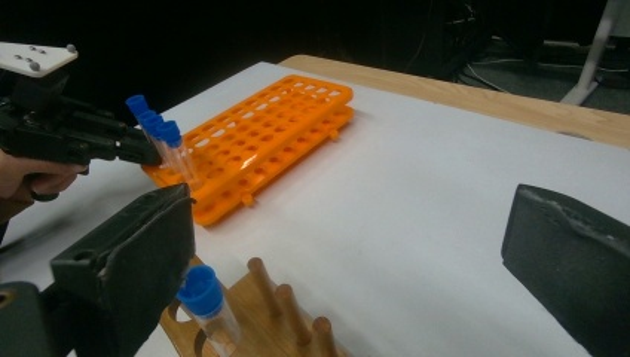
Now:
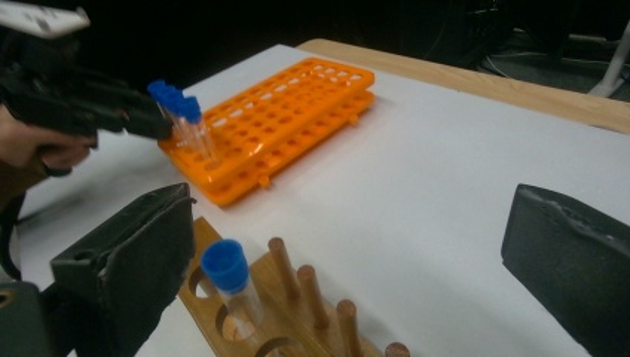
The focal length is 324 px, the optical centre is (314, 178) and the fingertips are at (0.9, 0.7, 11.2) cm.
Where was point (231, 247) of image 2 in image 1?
[204, 273]
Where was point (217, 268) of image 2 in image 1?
[191, 294]
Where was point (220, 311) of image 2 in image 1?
[199, 335]
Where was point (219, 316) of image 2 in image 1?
[197, 340]
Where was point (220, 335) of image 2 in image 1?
out of view
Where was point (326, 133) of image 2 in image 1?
[307, 149]
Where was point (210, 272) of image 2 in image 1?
[184, 299]
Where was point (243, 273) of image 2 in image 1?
[217, 297]
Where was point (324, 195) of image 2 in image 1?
[307, 211]
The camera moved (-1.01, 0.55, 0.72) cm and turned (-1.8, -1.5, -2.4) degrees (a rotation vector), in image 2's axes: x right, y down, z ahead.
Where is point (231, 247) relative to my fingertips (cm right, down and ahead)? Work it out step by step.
In image 1: (204, 273)
Lens distortion: small
Corrected for the turn = (204, 273) rotated by (1.8, 1.5, 2.4) degrees = (211, 257)
Parallax in x = 211 − 231 = -20 px
Pixels from centre = 211 − 314 = -103 px
Depth = (focal length × move right − pixels from centre × move ahead) / parallax = (324 × (-1.01) − (-103) × 0.72) / (-20) = (-327.24 − (-74.16)) / (-20) = -253.08 / (-20) = 12.7 cm
Right of the camera = (x − centre x) × depth / focal length = (231 − 314) × 12.7 / 324 = -3.3 cm
Down from the camera = (y − centre y) × depth / focal length = (247 − 178) × 12.7 / 324 = 2.7 cm
From the fingertips = (right, down, depth) − fingertips = (-3.3, 2.7, 12.7) − (0.9, 0.7, 11.2) = (-4.2, 2.0, 1.5) cm
Is that point where the fingertips would close? no
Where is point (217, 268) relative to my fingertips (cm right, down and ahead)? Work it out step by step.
In image 1: (191, 294)
Lens distortion: small
Corrected for the turn = (191, 294) rotated by (1.8, 1.5, 2.4) degrees = (197, 277)
Parallax in x = 197 − 217 = -20 px
Pixels from centre = 197 − 314 = -117 px
Depth = (focal length × move right − pixels from centre × move ahead) / parallax = (324 × (-1.01) − (-117) × 0.72) / (-20) = (-327.24 − (-84.24)) / (-20) = -243 / (-20) = 12.2 cm
Right of the camera = (x − centre x) × depth / focal length = (217 − 314) × 12.2 / 324 = -3.7 cm
Down from the camera = (y − centre y) × depth / focal length = (268 − 178) × 12.2 / 324 = 3.4 cm
From the fingertips = (right, down, depth) − fingertips = (-3.7, 3.4, 12.2) − (0.9, 0.7, 11.2) = (-4.6, 2.7, 1.0) cm
Is that point where the fingertips would close? no
